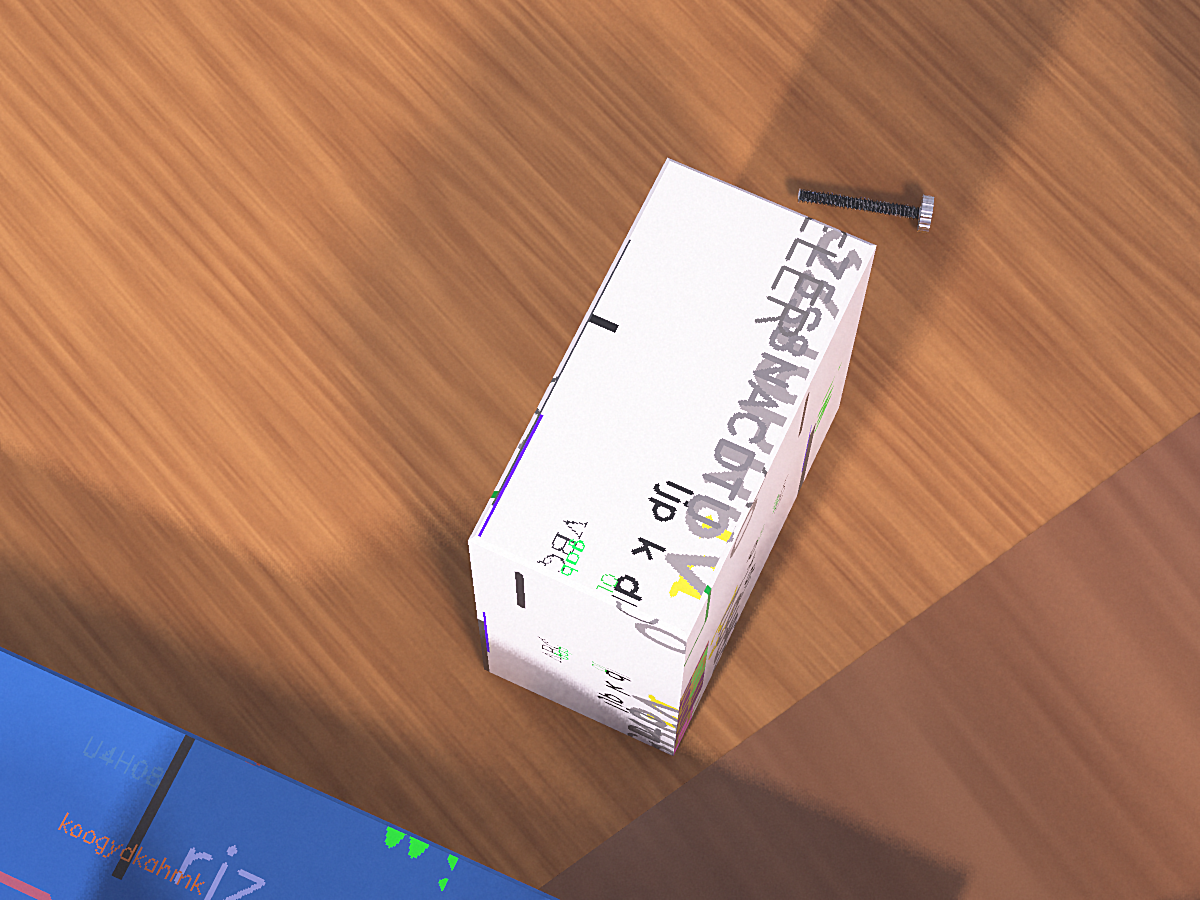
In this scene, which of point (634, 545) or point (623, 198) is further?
point (623, 198)

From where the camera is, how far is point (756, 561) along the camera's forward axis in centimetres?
46.7

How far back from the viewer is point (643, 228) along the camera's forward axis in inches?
17.03

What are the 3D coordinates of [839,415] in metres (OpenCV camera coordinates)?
(0.045, -0.006, 0.497)

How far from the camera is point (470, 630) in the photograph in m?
0.481

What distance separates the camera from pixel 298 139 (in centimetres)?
51.8

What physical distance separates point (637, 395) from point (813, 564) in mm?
78

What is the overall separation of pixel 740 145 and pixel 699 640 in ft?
0.420

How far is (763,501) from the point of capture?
17.02 inches

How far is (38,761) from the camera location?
17.18 inches

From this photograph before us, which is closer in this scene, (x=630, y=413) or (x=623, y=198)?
(x=630, y=413)

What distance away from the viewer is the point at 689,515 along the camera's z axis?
414mm

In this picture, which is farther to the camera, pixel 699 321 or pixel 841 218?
pixel 841 218

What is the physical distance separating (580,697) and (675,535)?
2.44 inches

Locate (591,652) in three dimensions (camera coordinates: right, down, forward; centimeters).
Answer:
(-0.1, 3.3, 43.8)

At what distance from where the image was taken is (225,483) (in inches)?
19.36

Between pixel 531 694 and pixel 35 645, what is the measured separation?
0.296ft
